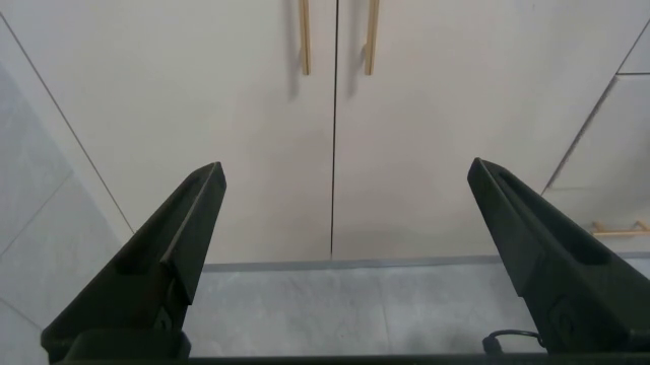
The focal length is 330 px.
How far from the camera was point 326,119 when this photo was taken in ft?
1.570

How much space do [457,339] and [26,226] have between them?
2.492 feet

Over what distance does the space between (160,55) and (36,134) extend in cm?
19.1

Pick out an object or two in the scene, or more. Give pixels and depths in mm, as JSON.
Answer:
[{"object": "double cabinet doors", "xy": [335, 152], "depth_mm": 525}]

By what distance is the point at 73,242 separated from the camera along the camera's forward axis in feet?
1.536

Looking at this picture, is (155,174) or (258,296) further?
(258,296)

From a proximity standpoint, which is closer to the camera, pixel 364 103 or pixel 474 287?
pixel 364 103

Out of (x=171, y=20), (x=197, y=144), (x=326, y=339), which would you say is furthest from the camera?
(x=326, y=339)

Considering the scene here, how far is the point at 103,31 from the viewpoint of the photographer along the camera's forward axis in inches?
13.89

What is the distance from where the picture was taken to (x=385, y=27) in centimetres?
38.7

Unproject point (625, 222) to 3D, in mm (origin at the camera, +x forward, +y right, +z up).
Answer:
(588, 540, -63)

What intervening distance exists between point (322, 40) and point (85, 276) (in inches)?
18.86

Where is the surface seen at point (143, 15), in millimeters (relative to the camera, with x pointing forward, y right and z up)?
(349, -191, 182)

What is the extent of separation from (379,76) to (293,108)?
12.4cm

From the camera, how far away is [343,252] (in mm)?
739

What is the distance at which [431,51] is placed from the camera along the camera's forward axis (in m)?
0.406

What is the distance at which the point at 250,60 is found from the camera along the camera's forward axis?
0.403m

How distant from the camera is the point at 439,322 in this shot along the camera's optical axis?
721 millimetres
